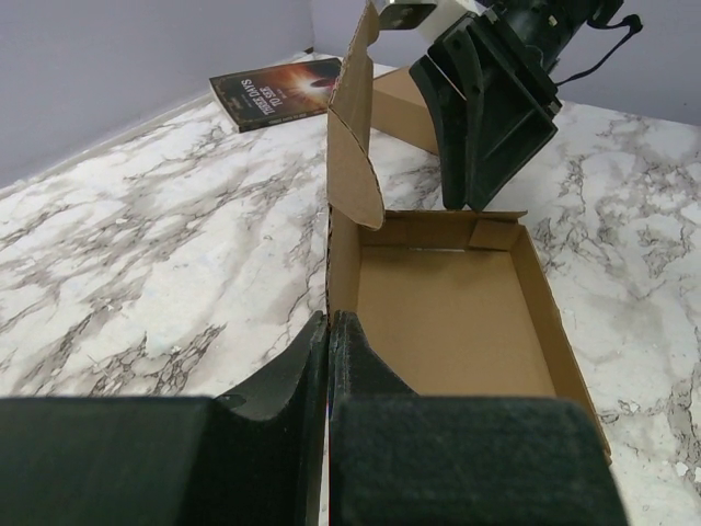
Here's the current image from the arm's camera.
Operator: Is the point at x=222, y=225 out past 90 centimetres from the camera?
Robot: nope
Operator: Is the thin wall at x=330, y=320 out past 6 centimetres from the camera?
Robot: yep
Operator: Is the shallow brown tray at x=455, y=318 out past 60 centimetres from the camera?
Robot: nope
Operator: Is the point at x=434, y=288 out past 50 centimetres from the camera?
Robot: nope
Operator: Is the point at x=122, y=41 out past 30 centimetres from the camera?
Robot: yep
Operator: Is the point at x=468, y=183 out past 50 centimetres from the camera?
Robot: nope
